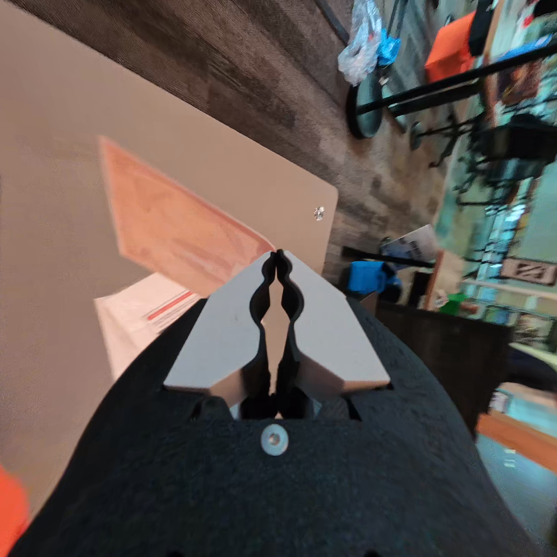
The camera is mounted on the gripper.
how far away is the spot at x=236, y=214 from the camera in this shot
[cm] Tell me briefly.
Somewhere near 43.0 centimeters.

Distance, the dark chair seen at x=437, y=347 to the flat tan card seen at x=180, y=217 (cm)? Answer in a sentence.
I'd say 91.6 centimeters.

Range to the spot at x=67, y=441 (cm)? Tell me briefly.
Roughly 32.8 centimeters.

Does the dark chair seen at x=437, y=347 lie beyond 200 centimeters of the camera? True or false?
False

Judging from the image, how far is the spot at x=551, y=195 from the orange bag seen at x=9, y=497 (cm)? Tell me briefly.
Estimated: 422.5 centimeters.

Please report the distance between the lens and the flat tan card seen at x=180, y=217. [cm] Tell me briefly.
Approximately 12.7 centimeters.

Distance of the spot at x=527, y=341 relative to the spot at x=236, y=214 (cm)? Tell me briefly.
approx 645.4 centimeters

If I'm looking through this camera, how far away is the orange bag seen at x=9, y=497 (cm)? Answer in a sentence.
It's about 29.1 centimeters away.

